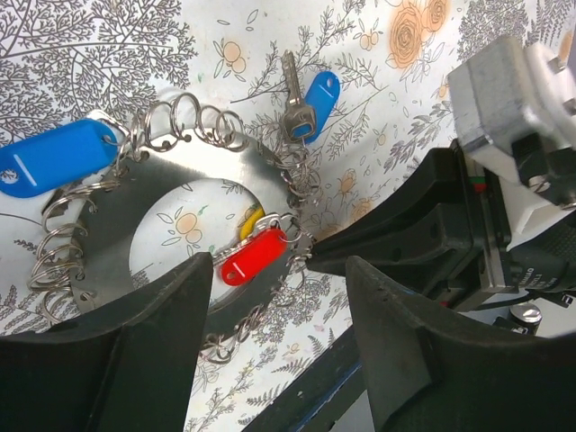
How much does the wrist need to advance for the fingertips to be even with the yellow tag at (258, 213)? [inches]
2.6 inches

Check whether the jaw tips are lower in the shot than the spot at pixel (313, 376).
No

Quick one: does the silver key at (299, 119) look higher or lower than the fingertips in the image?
Higher

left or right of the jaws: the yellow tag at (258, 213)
Left

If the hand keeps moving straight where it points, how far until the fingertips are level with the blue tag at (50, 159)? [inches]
1.0 inches

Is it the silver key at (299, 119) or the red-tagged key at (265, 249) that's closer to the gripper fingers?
The red-tagged key

